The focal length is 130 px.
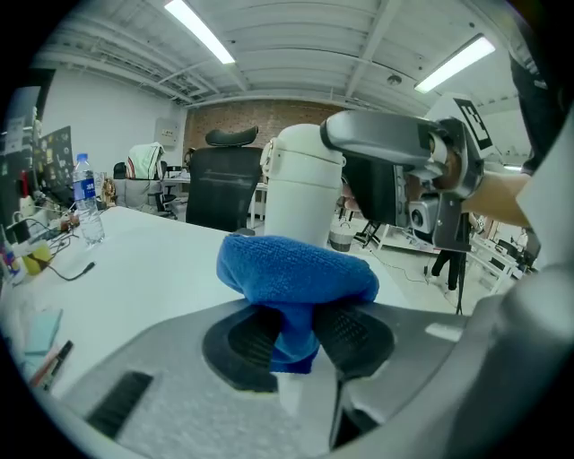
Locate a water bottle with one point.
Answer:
[84, 197]

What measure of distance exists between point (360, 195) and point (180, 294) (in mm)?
323

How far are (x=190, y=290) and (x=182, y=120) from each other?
4107 millimetres

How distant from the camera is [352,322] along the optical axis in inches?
2.86

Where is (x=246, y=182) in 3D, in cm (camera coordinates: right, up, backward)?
(-24.5, 24.4, -70.1)

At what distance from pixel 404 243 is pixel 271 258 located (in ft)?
10.545

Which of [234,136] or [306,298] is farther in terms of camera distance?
[234,136]

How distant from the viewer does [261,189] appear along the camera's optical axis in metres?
2.104

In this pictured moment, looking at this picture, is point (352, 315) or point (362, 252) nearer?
point (352, 315)

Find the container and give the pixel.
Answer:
(300, 184)

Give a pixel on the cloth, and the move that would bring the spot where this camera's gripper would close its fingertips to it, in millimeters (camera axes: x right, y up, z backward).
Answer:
(295, 268), offset (-6, 30, 36)

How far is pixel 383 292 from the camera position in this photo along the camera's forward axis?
0.807 feet

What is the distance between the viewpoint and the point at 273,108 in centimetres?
220.6

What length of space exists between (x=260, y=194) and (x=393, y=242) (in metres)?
2.796

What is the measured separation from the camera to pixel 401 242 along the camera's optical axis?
230.1cm

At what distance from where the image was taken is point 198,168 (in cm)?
71.7

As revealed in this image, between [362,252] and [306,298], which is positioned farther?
[362,252]

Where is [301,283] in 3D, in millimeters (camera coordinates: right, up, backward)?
(6, -32, -74)

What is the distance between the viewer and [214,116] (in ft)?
7.491

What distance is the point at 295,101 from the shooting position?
2.129 meters
